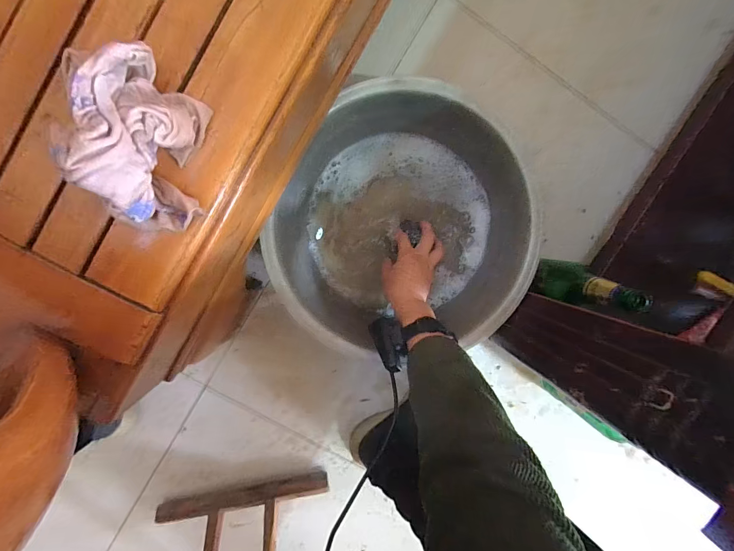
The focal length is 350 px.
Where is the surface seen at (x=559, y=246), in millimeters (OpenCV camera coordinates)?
(363, -55, 651)

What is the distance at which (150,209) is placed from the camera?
0.244 m

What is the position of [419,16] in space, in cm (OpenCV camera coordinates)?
(8.8, -43.7, 58.4)

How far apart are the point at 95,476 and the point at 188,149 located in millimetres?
721

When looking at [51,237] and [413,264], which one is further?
[413,264]

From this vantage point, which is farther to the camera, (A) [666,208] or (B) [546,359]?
(A) [666,208]

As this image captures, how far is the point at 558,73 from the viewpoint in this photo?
0.636 m

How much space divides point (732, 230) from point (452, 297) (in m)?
0.409

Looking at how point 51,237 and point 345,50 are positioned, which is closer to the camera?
point 51,237

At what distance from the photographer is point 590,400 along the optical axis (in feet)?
1.130

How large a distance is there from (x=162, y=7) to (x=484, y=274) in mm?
521

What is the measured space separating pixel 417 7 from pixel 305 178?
0.347m

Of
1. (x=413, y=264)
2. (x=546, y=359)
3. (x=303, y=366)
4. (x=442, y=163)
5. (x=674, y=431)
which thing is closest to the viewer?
(x=674, y=431)

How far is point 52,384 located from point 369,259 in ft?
1.500

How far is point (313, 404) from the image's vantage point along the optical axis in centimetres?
66.4

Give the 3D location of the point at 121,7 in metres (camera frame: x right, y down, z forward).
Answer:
(-0.173, -0.189, 0.244)

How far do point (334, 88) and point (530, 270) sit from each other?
0.378 metres

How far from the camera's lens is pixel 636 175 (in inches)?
25.70

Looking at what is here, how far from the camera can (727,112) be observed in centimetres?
51.6

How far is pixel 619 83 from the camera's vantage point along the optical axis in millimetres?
650

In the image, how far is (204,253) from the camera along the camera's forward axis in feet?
0.950

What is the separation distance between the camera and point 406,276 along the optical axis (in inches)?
20.15

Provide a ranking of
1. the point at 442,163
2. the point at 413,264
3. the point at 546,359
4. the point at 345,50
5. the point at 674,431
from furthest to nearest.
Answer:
the point at 442,163, the point at 413,264, the point at 546,359, the point at 345,50, the point at 674,431
